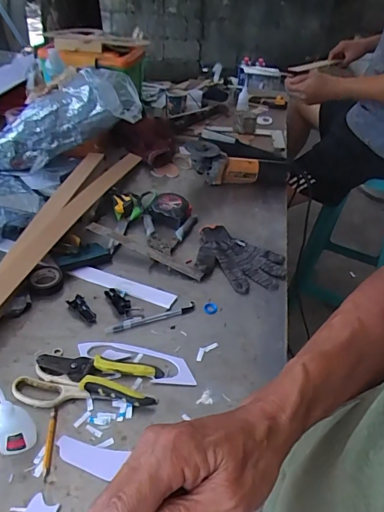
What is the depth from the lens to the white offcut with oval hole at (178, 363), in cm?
59.8
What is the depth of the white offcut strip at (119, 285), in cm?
72.4
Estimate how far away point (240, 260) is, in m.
0.787
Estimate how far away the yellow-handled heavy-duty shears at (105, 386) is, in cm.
56.8
